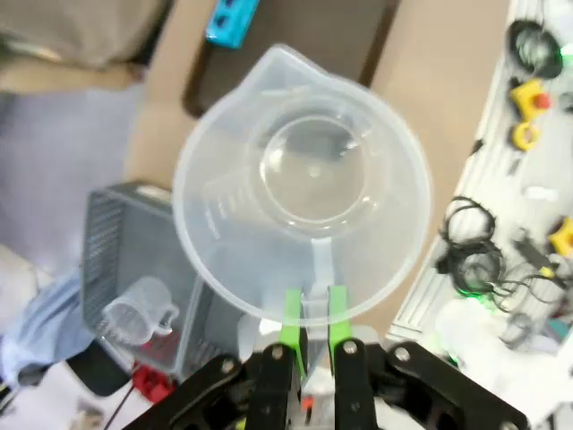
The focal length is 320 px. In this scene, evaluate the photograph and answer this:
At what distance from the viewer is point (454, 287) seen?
2.299ft

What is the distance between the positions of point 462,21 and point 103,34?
665 millimetres

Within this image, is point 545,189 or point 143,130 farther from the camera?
point 545,189

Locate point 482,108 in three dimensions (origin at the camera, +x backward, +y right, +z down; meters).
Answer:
(-0.490, 0.347, -0.200)

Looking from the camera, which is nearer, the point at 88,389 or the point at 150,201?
the point at 150,201

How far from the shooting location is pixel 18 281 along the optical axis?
5.970 feet

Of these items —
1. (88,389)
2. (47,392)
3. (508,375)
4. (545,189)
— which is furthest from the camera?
(47,392)

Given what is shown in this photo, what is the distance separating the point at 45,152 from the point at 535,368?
2312mm

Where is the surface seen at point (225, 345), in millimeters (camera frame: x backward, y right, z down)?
(-659, -138, 270)

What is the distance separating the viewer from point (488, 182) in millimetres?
653

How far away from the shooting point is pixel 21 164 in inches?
62.35

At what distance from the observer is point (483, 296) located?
67.4cm

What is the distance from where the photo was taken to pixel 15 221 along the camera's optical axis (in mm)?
1706

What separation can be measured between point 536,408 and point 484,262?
39.1 cm

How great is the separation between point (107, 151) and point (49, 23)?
50.25 inches

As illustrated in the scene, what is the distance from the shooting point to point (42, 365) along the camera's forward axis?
1200 millimetres

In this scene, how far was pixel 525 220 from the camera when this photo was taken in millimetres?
669

